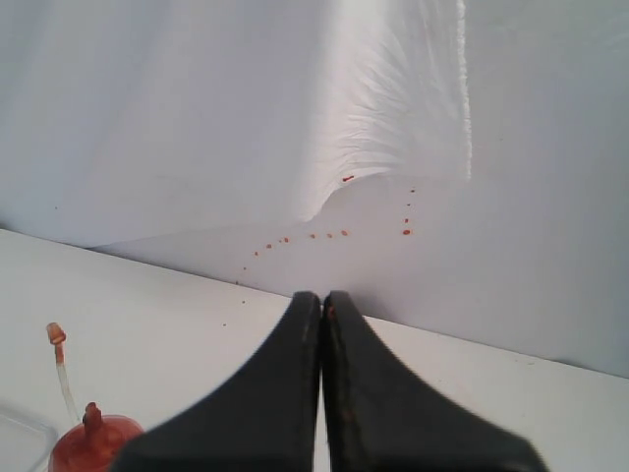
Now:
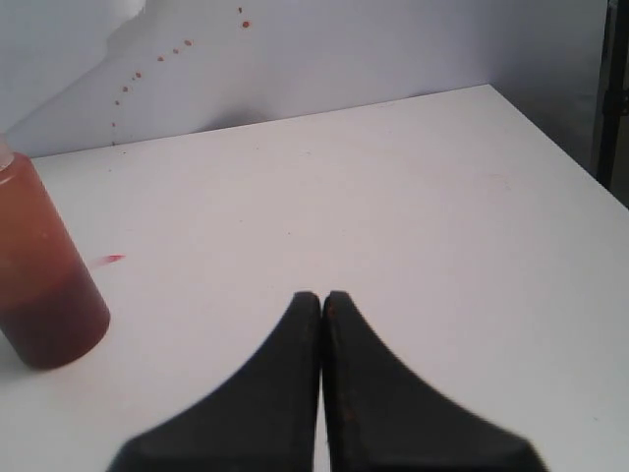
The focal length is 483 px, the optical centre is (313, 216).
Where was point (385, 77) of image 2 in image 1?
[533, 333]
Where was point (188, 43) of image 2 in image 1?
[344, 233]
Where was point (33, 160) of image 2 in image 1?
[161, 272]
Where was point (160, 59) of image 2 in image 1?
[312, 236]
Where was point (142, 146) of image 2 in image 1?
[262, 300]
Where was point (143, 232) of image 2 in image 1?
hidden
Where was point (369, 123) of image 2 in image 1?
[500, 384]
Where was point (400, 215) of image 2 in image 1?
out of view
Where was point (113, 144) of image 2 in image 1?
[236, 283]
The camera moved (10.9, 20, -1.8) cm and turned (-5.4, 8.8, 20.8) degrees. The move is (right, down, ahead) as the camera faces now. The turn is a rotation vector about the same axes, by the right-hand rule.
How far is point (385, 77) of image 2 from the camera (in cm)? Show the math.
In image 1: (533, 333)
Lens distortion: small
With the camera's turn undone = (533, 333) rotated by (5.4, -8.8, -20.8) degrees = (465, 215)
Parallax in y = 215 - 77 = 138 px
Pixels from centre = 215 - 216 = -1 px
Depth = (focal length × move down - pixels from centre × move ahead) / parallax = (483 × 20 - (-1) × (-1.8)) / 138 = (9660 - 1.8) / 138 = 9658.2 / 138 = 70.0 cm
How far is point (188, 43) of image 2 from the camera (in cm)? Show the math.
In image 1: (344, 233)
Lens distortion: small
With the camera's turn undone = (344, 233) rotated by (5.4, -8.8, -20.8) degrees = (267, 190)
Parallax in y = 190 - 43 = 147 px
Pixels from centre = 190 - 216 = -26 px
Depth = (focal length × move down - pixels from centre × move ahead) / parallax = (483 × 20 - (-26) × (-1.8)) / 147 = (9660 - 46.8) / 147 = 9613.2 / 147 = 65.4 cm
